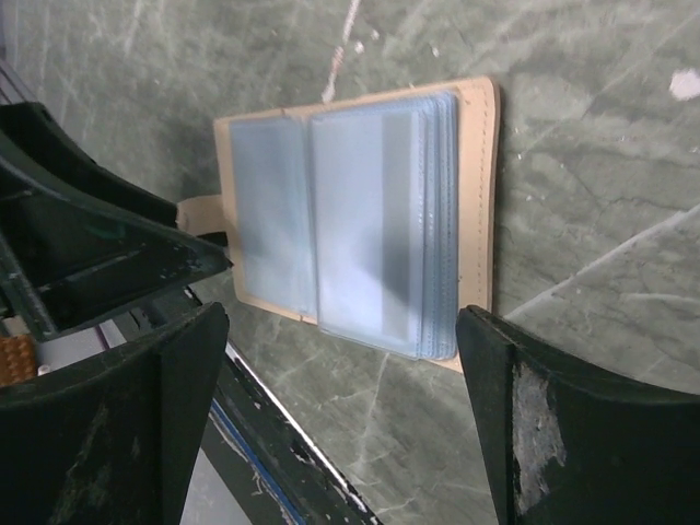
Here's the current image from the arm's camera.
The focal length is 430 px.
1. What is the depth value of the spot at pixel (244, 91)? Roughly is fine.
22 cm
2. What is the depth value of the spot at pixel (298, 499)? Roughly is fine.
27 cm
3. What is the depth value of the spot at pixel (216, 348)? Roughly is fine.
14 cm
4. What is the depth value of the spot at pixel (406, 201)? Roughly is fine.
16 cm
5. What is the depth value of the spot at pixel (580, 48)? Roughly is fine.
12 cm
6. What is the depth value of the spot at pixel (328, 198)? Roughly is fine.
18 cm
